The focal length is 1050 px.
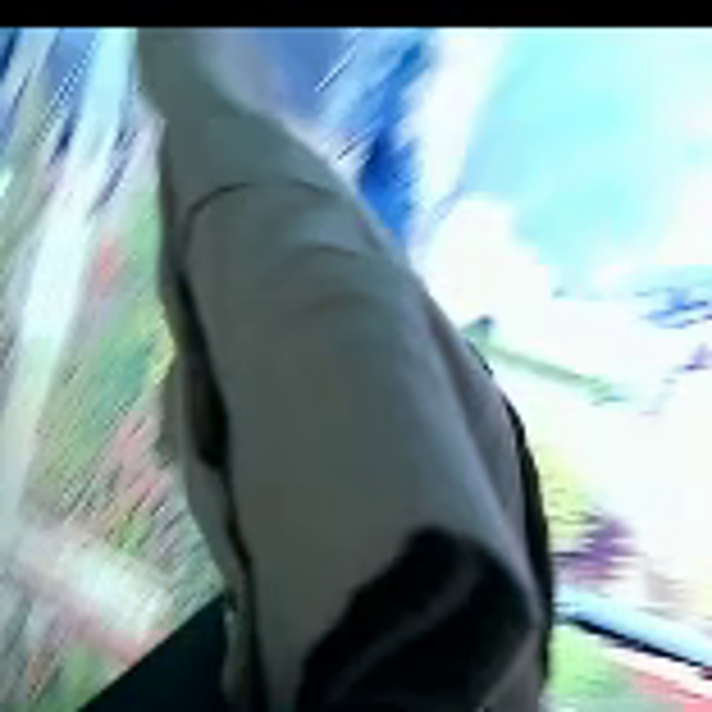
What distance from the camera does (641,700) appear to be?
1.186 ft

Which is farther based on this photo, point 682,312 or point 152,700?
point 682,312

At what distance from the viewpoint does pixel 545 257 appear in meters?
0.390

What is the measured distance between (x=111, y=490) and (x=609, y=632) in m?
0.237

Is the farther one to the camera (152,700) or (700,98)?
(700,98)

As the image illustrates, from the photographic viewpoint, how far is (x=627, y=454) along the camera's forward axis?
1.217 ft

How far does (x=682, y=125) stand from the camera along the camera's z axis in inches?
14.70

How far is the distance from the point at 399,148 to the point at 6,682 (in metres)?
0.328

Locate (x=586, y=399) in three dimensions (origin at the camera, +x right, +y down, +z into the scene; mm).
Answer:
(81, 16, 379)

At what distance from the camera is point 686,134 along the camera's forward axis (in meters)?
0.373

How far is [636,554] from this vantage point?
36.7cm

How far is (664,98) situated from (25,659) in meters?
0.383

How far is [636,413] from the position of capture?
14.60 inches

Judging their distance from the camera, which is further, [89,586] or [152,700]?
[89,586]

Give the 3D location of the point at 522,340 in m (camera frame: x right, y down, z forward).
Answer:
(0.060, -0.005, 0.391)

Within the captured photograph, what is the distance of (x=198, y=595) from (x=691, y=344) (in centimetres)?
22.9

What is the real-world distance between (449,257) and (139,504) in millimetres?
184

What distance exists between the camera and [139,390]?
480 millimetres

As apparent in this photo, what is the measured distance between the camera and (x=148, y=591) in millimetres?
469

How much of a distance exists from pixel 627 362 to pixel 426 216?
0.095 m

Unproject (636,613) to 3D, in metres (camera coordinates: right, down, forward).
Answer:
(0.097, 0.089, 0.365)
